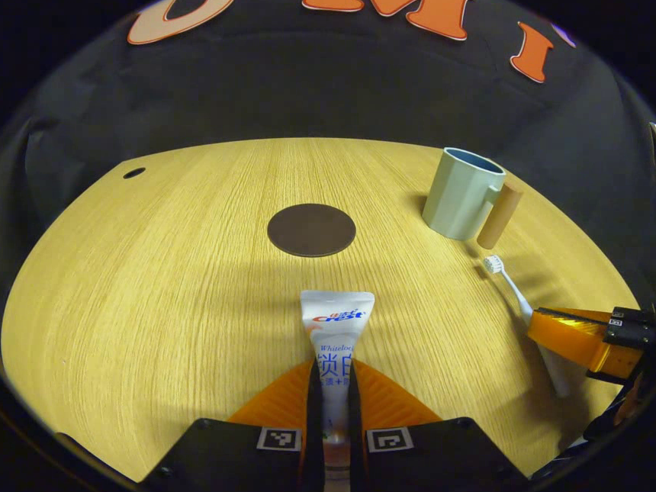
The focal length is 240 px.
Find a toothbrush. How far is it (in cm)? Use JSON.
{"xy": [509, 285], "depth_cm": 19.2}
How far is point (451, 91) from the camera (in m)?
0.433
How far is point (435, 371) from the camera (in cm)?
14.6
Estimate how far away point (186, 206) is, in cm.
26.6
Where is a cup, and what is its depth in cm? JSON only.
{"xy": [461, 192], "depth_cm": 21.6}
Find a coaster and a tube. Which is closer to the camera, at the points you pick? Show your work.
Coaster: at (311, 230), depth ≈ 24.2 cm
Tube: at (334, 338), depth ≈ 13.8 cm
Comparison: 13.8 < 24.2
Closer to the camera: tube
